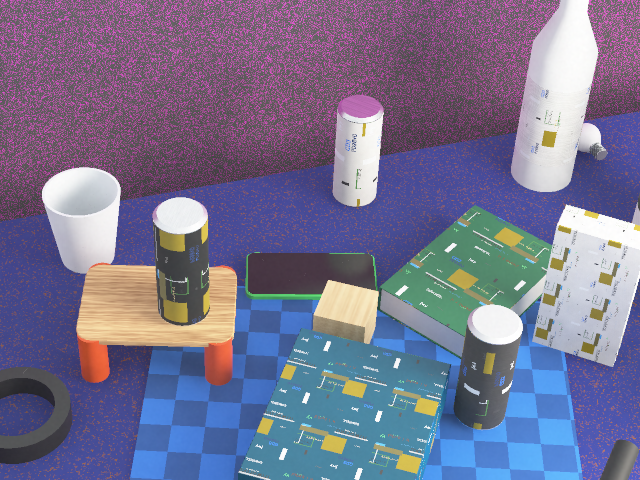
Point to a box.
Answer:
(589, 285)

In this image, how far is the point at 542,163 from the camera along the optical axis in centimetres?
159.4

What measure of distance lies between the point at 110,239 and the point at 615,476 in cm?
62.7

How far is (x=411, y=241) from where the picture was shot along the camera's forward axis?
154.5 centimetres

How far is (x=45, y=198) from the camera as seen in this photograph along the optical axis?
4.711ft

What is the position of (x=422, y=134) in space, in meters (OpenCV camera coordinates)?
(0.146, -0.150, 1.868)

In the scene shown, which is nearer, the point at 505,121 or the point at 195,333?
the point at 195,333

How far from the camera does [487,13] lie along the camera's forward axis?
5.778 feet

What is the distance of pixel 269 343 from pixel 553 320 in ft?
0.996

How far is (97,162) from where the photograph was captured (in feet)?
5.644

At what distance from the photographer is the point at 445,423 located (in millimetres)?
1337

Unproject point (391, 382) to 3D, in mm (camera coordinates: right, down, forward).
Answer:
(71, 141, 1297)

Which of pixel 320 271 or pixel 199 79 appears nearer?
pixel 320 271

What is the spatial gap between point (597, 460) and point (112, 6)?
77.1cm

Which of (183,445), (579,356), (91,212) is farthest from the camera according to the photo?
(91,212)

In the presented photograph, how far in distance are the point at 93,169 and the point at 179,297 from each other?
242 millimetres

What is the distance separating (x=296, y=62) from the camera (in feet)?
5.627

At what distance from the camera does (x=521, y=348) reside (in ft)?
4.658
